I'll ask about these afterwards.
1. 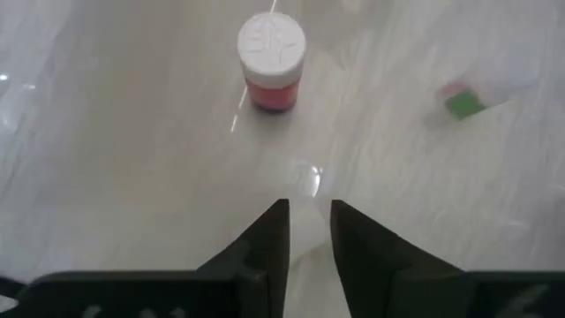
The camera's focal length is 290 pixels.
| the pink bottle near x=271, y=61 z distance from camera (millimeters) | 150 |
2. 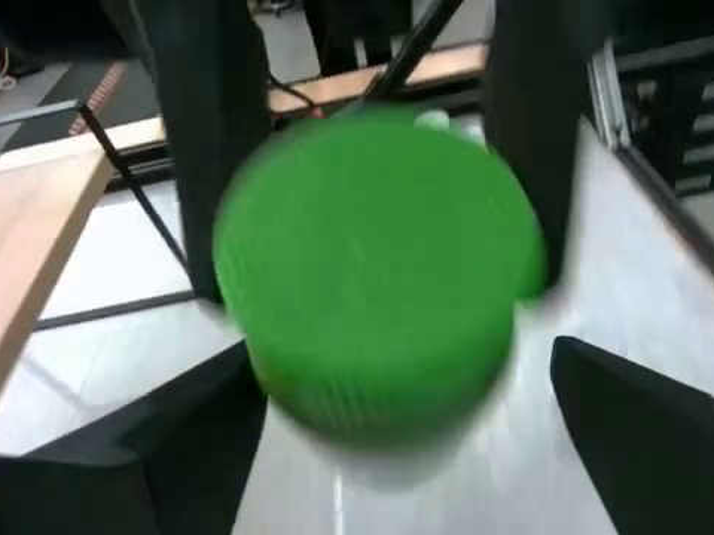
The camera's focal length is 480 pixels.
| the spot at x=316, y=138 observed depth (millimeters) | 73 |
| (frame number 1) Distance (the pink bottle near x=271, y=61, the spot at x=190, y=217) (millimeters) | 136 |
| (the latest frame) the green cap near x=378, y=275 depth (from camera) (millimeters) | 61 |
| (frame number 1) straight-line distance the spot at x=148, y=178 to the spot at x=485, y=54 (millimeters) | 299 |
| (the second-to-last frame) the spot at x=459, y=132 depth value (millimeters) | 235 |
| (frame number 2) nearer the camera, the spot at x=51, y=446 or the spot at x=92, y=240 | spot at x=51, y=446 |
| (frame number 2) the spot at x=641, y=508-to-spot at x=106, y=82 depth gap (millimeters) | 3095 |
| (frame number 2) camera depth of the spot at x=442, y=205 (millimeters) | 66 |
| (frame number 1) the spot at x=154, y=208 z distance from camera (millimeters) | 220 |
